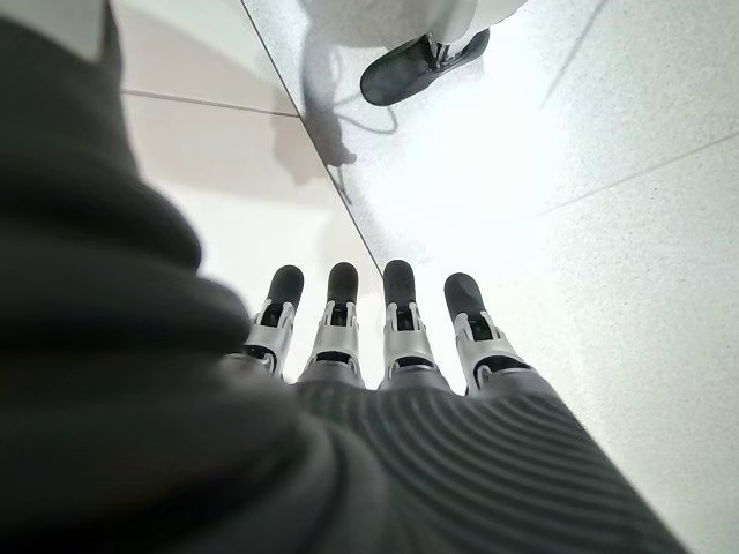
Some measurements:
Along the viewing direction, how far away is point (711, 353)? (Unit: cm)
55.9 centimeters
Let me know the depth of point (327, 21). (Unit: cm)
48.3 centimeters
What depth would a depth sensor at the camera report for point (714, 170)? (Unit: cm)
46.5 centimeters
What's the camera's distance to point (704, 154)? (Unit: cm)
46.1 centimeters
